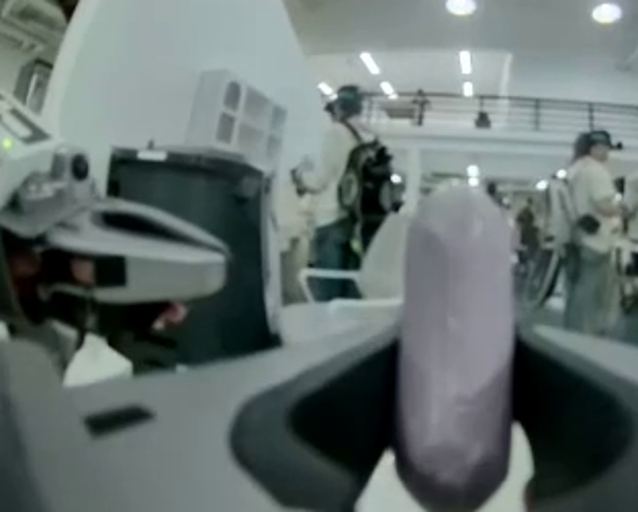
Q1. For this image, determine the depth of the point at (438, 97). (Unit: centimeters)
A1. approx. 571.1 centimeters

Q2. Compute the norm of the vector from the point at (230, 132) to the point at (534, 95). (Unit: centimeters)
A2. approx. 590.4 centimeters

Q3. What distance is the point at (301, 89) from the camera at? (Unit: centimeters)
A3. approx. 393.5 centimeters

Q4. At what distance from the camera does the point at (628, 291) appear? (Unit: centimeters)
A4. approx. 207.7 centimeters

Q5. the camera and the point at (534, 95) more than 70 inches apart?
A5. yep

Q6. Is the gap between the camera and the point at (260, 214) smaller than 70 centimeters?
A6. nope

